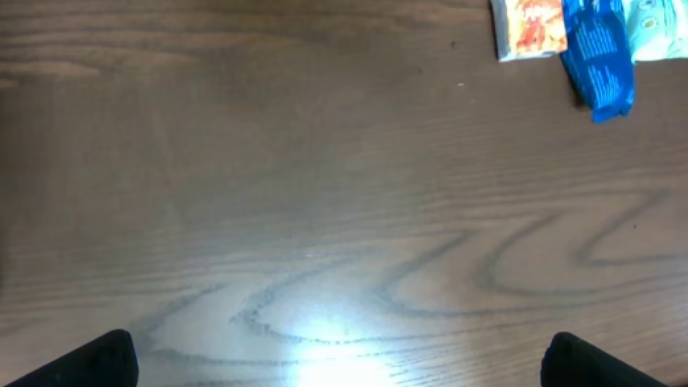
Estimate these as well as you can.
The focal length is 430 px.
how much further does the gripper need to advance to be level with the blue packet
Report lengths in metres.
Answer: About 0.316 m.
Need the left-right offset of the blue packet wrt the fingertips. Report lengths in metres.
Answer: Right 0.224 m.
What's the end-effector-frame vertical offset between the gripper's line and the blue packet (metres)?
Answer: Up 0.025 m.
